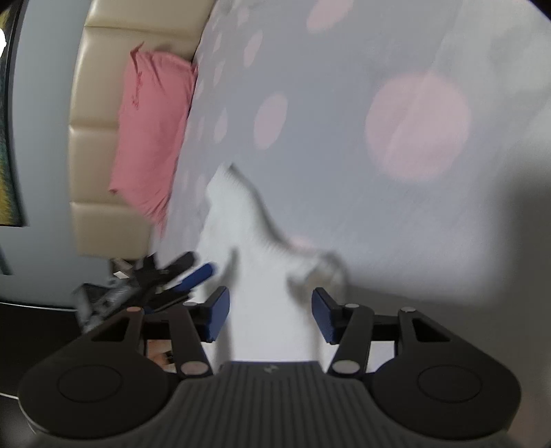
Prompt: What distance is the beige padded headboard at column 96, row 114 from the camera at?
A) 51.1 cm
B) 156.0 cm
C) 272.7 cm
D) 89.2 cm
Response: D)

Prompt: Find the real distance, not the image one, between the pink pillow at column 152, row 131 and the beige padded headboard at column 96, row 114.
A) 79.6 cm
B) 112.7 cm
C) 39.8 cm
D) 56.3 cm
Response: C)

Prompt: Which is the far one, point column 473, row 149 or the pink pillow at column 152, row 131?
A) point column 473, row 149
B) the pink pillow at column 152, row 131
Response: B)

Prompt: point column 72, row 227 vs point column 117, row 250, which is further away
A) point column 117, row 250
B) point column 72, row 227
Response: A)

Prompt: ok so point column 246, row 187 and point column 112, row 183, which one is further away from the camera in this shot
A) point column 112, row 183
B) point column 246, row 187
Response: A)

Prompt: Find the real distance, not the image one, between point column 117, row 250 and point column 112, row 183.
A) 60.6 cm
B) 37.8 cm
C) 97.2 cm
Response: A)

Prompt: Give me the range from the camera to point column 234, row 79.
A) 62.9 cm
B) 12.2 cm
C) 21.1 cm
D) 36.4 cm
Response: D)

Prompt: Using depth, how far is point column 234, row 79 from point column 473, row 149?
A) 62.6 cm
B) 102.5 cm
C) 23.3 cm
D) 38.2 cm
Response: D)

